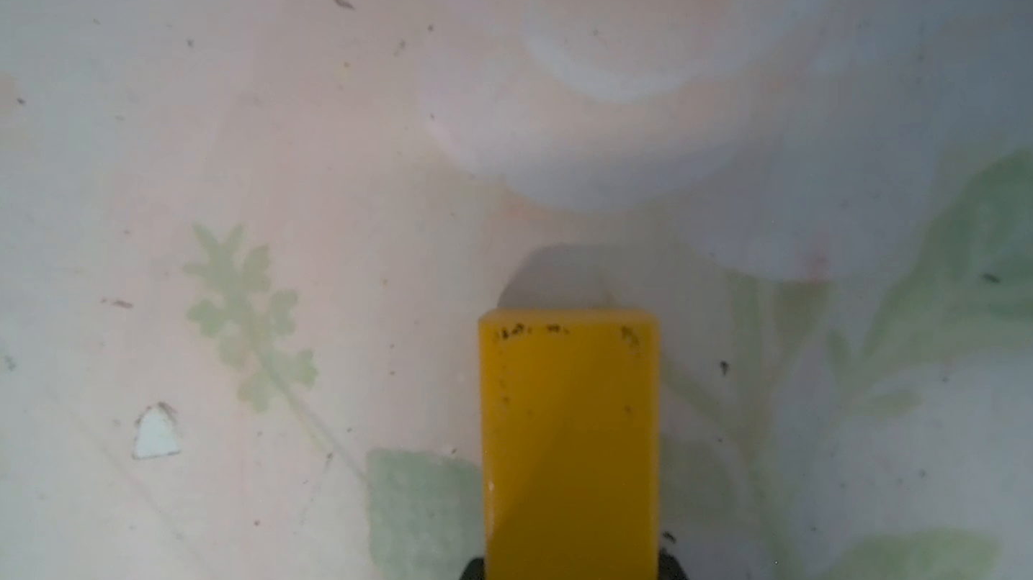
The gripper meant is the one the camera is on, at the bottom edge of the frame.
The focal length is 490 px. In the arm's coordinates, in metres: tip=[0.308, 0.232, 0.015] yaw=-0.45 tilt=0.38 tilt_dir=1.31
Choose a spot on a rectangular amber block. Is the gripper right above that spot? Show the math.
Rectangular amber block: pixel (568, 450)
Going straight down, the gripper lands at: (577, 571)
Gap right in the image ≈ -0.001 m
Gap up in the image ≈ 0.030 m
Image right, in the arm's axes = (cos(yaw), sin(yaw)) = (cos(-0.45), sin(-0.45)) = (0.900, -0.435)
Image up, in the arm's axes = (-sin(yaw), cos(yaw)) = (0.435, 0.900)
Move = gap right × image right + gap up × image up = -0.001 × (0.900, -0.435) + 0.030 × (0.435, 0.900) = (0.012, 0.027) m
Target = tip + move = (0.308, 0.232) + (0.012, 0.027) = (0.320, 0.259) m
Distance to move = √(0.012² + 0.027²) = 0.030 m
Lined up (within 0.02 m)? 0.030 ≥ 0.02, so no
